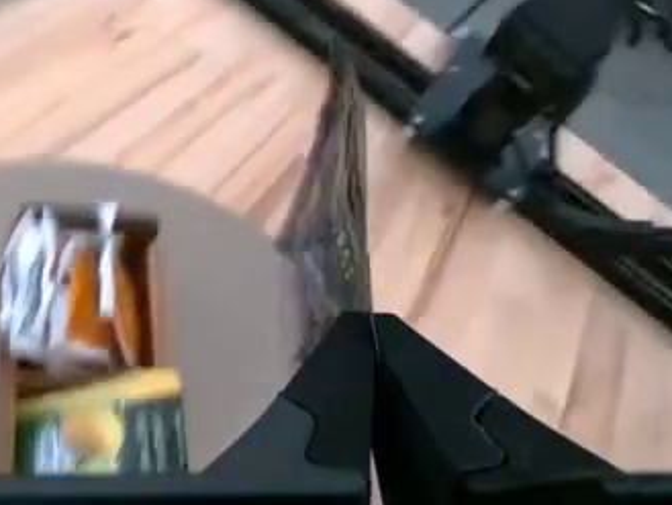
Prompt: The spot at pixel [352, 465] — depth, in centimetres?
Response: 6.1 centimetres

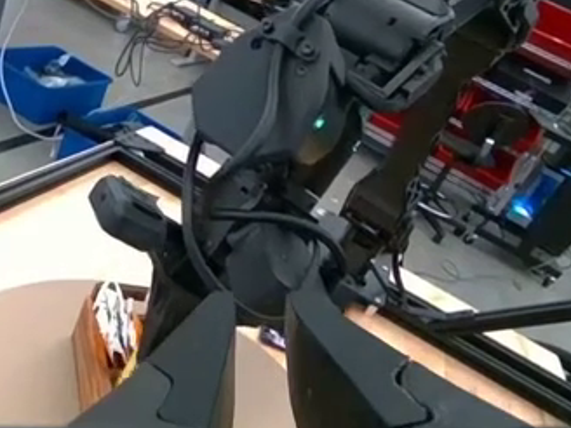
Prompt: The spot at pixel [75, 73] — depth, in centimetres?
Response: 293.9 centimetres

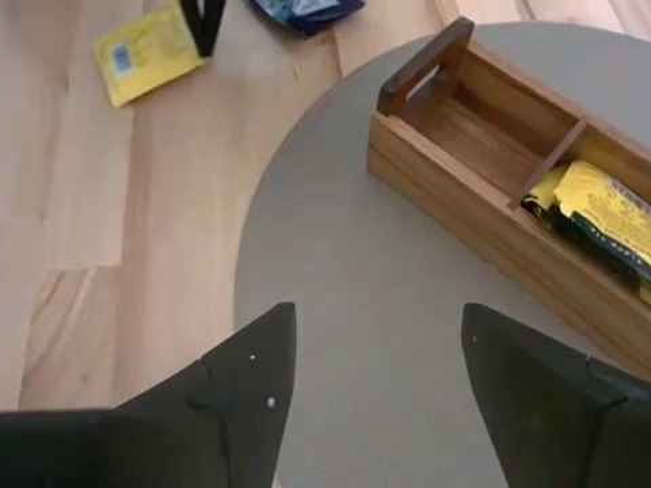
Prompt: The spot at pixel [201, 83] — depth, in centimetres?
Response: 29.8 centimetres

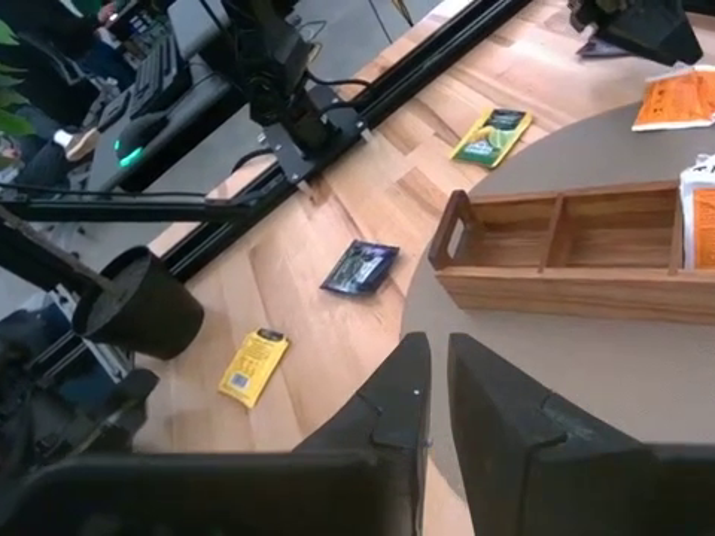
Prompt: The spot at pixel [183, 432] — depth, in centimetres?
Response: 49.8 centimetres

